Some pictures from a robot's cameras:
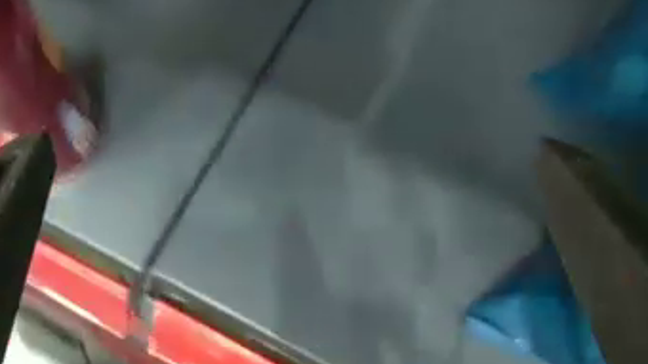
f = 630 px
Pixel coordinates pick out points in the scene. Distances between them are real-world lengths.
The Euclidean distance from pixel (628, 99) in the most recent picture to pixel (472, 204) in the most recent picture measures 8.4 cm.
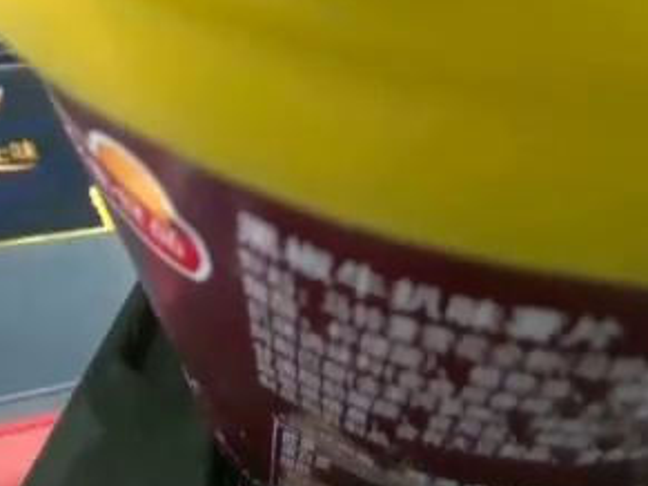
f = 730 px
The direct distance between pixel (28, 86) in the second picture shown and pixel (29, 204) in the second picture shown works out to 6.7 cm.
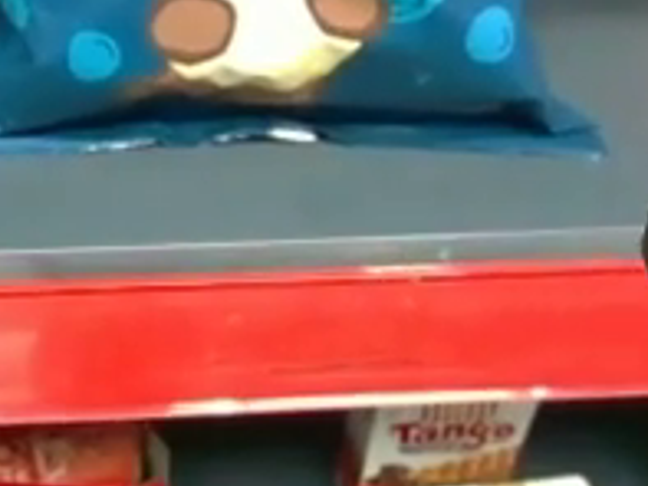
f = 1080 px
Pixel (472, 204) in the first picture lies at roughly 32.4 cm from the camera.
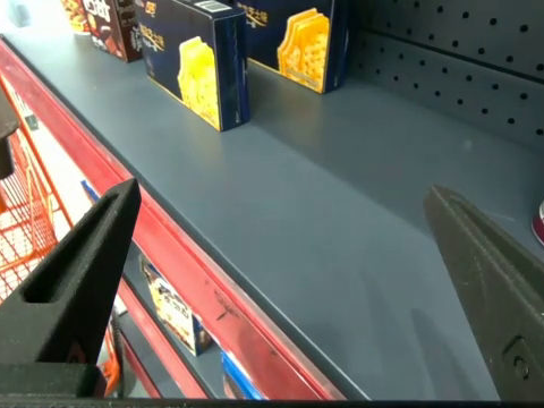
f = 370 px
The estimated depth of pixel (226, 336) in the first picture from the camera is 29.5 cm.
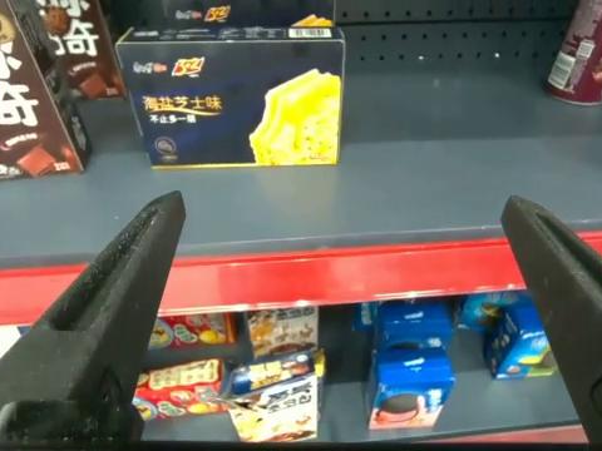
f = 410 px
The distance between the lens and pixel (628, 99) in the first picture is 29.0 cm.
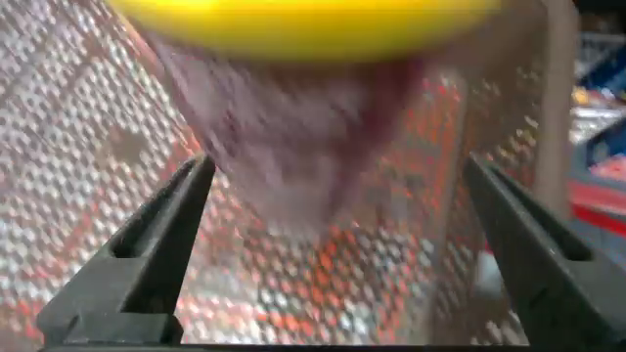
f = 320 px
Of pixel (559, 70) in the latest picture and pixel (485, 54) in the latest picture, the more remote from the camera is pixel (485, 54) in the latest picture.
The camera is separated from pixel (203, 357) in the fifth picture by 65.8 cm.
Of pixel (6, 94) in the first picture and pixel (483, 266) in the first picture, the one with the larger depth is pixel (483, 266) in the first picture.
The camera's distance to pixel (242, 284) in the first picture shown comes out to 30.2 cm.
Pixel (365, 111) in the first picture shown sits 34.0 cm from the camera.
